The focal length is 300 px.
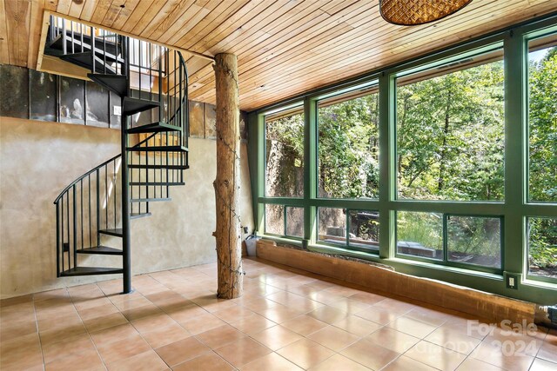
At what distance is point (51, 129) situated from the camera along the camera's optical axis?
4.27 meters

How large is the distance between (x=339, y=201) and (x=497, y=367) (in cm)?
300

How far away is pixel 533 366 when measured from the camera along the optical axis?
230cm

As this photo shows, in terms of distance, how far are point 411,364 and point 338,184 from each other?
3133mm

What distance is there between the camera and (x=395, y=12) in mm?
1982

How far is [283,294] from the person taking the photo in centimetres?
394

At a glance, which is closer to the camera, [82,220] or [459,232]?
[459,232]

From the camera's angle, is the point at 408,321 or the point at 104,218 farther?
the point at 104,218

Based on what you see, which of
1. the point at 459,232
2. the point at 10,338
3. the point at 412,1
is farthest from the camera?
the point at 459,232

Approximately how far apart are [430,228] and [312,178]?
7.03 ft

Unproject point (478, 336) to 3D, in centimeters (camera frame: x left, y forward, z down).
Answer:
(-181, 275, 137)

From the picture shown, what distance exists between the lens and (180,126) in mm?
4363

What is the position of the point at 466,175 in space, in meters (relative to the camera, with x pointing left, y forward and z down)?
(-2.26, 3.64, -0.13)

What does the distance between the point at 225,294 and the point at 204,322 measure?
0.70 meters

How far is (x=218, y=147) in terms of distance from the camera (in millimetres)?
3844

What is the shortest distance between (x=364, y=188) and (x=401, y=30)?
229 centimetres

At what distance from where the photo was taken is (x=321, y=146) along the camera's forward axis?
542cm

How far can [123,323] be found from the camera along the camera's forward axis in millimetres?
3139

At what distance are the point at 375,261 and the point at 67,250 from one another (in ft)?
14.6

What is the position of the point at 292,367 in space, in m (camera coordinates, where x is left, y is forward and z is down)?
(-0.11, 2.31, 1.39)

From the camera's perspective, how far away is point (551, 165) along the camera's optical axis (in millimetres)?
3082

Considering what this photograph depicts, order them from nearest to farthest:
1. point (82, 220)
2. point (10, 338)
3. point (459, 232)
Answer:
point (10, 338) → point (459, 232) → point (82, 220)

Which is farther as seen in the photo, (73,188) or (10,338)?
(73,188)
